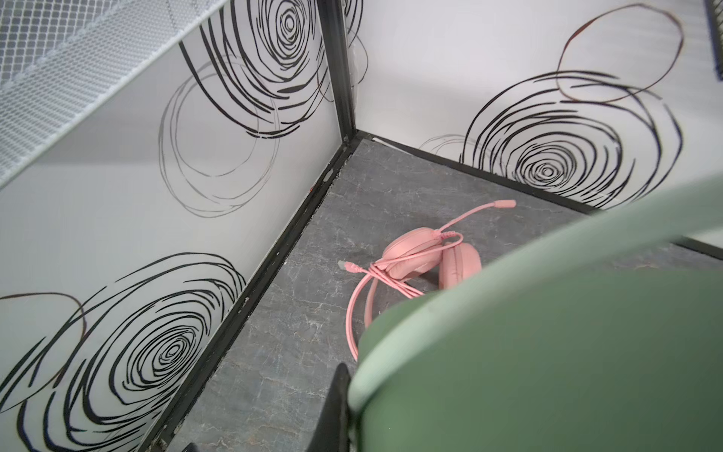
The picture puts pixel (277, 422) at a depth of 36.3 cm.
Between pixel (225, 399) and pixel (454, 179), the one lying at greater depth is pixel (454, 179).
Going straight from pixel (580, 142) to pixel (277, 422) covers 63.8 cm.
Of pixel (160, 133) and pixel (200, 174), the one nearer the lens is pixel (160, 133).
